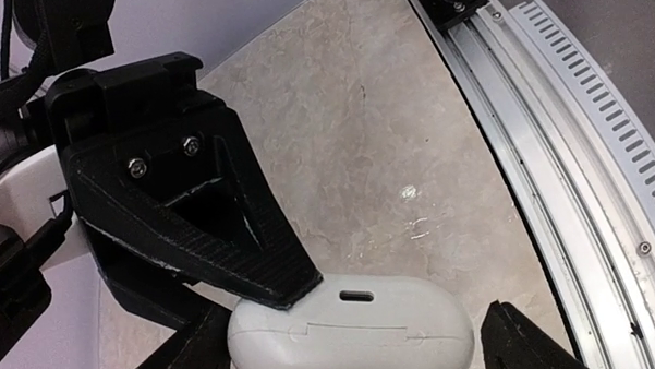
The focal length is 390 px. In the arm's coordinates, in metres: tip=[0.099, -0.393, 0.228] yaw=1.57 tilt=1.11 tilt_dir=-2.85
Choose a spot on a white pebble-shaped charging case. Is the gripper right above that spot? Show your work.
White pebble-shaped charging case: pixel (350, 338)
Going straight down, the gripper lands at: (354, 327)
Error right in the image ≈ 0.005 m
Error up in the image ≈ -0.004 m
Image right, in the arm's axes = (cos(yaw), sin(yaw)) = (cos(1.57), sin(1.57)) = (0.001, 1.000)
Image up, in the arm's axes = (-sin(yaw), cos(yaw)) = (-1.000, 0.001)
Move = error right × image right + error up × image up = 0.005 × (0.001, 1.000) + (-0.004) × (-1.000, 0.001) = (0.004, 0.005) m
Goal = tip + move = (0.099, -0.393) + (0.004, 0.005) = (0.103, -0.388) m
Distance to move = √(0.004² + 0.005²) = 0.006 m
Lined up (within 0.02 m)? 0.006 < 0.02, so yes
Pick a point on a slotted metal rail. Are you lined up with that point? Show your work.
Slotted metal rail: pixel (568, 158)
Going straight down, the gripper lands at: (354, 327)
Error right in the image ≈ 0.080 m
Error up in the image ≈ 0.126 m
Image right, in the arm's axes = (cos(yaw), sin(yaw)) = (cos(1.57), sin(1.57)) = (0.001, 1.000)
Image up, in the arm's axes = (-sin(yaw), cos(yaw)) = (-1.000, 0.001)
Move = error right × image right + error up × image up = 0.080 × (0.001, 1.000) + 0.126 × (-1.000, 0.001) = (-0.126, 0.080) m
Goal = tip + move = (0.099, -0.393) + (-0.126, 0.080) = (-0.027, -0.313) m
Distance to move = √((-0.126)² + 0.080²) = 0.149 m
Lined up (within 0.02 m)? 0.149 ≥ 0.02, so no
